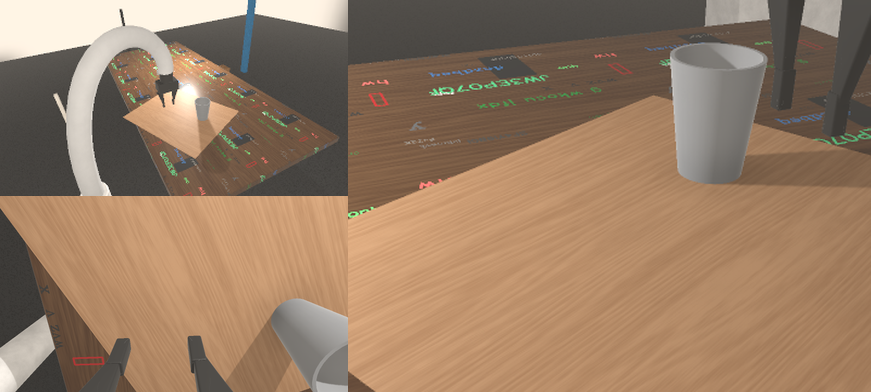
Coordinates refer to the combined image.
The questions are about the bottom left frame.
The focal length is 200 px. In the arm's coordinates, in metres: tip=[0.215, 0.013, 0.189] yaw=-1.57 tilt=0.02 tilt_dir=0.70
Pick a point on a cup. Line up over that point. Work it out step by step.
Cup: pixel (314, 343)
Spot straight below the gripper: (164, 291)
Gap right in the image ≈ 0.120 m
Gap up in the image ≈ -0.019 m
Image right, in the arm's axes = (cos(yaw), sin(yaw)) = (cos(-1.57), sin(-1.57)) = (0.001, -1.000)
Image up, in the arm's axes = (-sin(yaw), cos(yaw)) = (1.000, 0.001)
Move = gap right × image right + gap up × image up = 0.120 × (0.001, -1.000) + (-0.019) × (1.000, 0.001) = (-0.019, -0.120) m
Goal = tip + move = (0.215, 0.013) + (-0.019, -0.120) = (0.196, -0.107) m
Distance to move = √((-0.019)² + (-0.120)²) = 0.121 m
Lined up before the move (within 0.02 m)? 0.121 ≥ 0.02, so no
